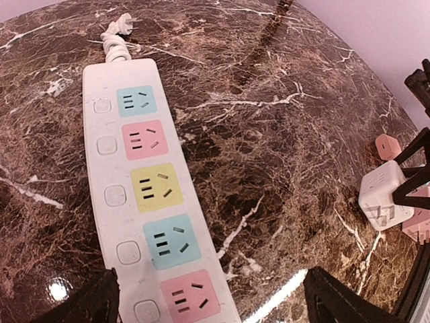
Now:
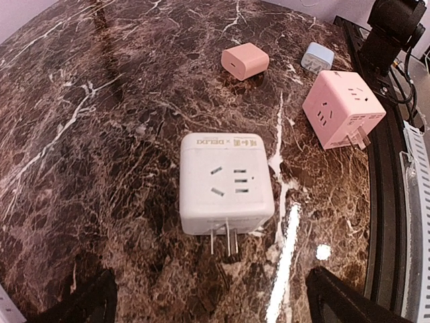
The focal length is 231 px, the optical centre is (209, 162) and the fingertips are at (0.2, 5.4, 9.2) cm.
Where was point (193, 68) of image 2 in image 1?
[361, 130]
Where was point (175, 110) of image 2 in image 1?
[347, 148]
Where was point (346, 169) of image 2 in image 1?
[405, 250]
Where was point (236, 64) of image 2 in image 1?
[385, 148]
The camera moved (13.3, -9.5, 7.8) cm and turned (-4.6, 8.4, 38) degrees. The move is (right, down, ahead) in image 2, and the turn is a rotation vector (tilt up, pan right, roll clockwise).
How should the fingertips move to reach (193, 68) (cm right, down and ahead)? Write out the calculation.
In image 1: (361, 130)
Lens distortion: too large to triangulate
Depth by eye ≈ 27.0 cm
Right of the camera ≈ -1.9 cm
Down from the camera ≈ -11.7 cm
Offset = (right, down, depth) - fingertips = (-1.9, -11.7, 27.0) - (0.2, 5.4, 9.2) = (-2.1, -17.1, 17.8) cm
Would the fingertips close on that exact spot? no
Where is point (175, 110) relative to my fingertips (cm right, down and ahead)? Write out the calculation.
In image 1: (347, 148)
Lens distortion: too large to triangulate
Depth by eye ≈ 23.3 cm
Right of the camera ≈ -3.5 cm
Down from the camera ≈ -5.4 cm
Offset = (right, down, depth) - fingertips = (-3.5, -5.4, 23.3) - (0.2, 5.4, 9.2) = (-3.7, -10.8, 14.1) cm
Would the fingertips close on that exact spot? no
